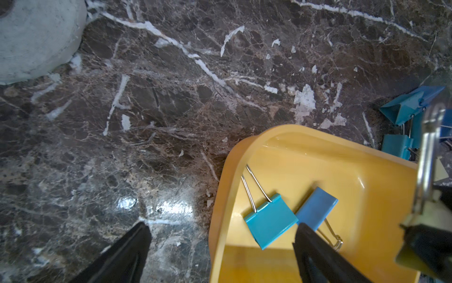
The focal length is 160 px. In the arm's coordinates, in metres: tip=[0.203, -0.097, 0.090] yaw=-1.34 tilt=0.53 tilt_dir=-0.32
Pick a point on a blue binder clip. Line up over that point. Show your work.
Blue binder clip: at (407, 105)
Where the gripper would land: (215, 217)
Offset right in the picture ≈ 0.277 m
Offset up in the picture ≈ 0.092 m
Picture right, in the arm's axes = (cos(yaw), sin(yaw)) = (cos(-1.34), sin(-1.34)) = (0.229, -0.973)
Picture up, in the arm's axes = (-sin(yaw), cos(yaw)) = (0.973, 0.229)
Move = offset right × picture right + offset up × picture up = 0.277 × (0.229, -0.973) + 0.092 × (0.973, 0.229) = (0.153, -0.248) m
New position = tip + move = (0.203, -0.097) + (0.153, -0.248) = (0.356, -0.345) m
Length of the move = √(0.153² + (-0.248)²) = 0.291 m
Lined up before the move (within 0.02 m)? 0.291 ≥ 0.02, so no
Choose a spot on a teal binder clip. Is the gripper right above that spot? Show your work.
Teal binder clip: at (270, 219)
Where the gripper would land: (215, 217)
Offset right in the picture ≈ 0.074 m
Offset up in the picture ≈ -0.033 m
Picture right, in the arm's axes = (cos(yaw), sin(yaw)) = (cos(-1.34), sin(-1.34)) = (0.229, -0.973)
Picture up, in the arm's axes = (-sin(yaw), cos(yaw)) = (0.973, 0.229)
Move = offset right × picture right + offset up × picture up = 0.074 × (0.229, -0.973) + (-0.033) × (0.973, 0.229) = (-0.015, -0.080) m
New position = tip + move = (0.203, -0.097) + (-0.015, -0.080) = (0.188, -0.177) m
Length of the move = √((-0.015)² + (-0.080)²) = 0.081 m
Lined up (within 0.02 m)? 0.081 ≥ 0.02, so no
